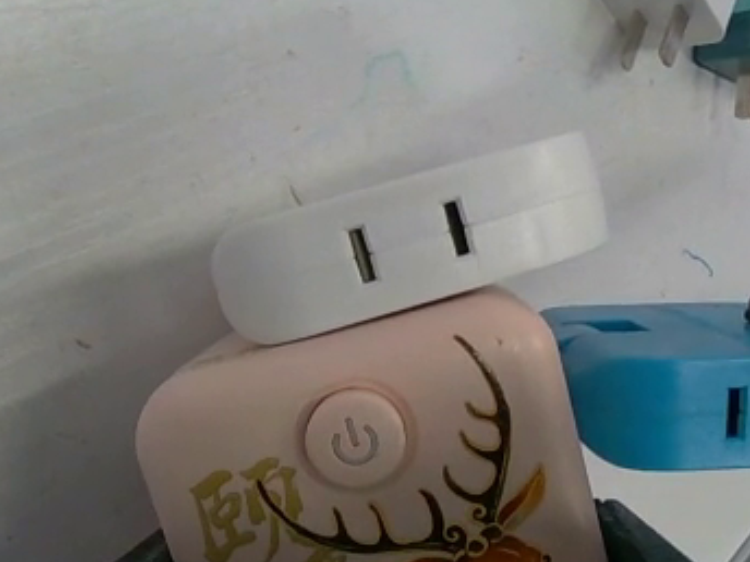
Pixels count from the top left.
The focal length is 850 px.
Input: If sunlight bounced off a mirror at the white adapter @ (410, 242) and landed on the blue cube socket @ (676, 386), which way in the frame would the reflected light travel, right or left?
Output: Right
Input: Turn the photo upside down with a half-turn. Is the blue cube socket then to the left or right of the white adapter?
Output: Left
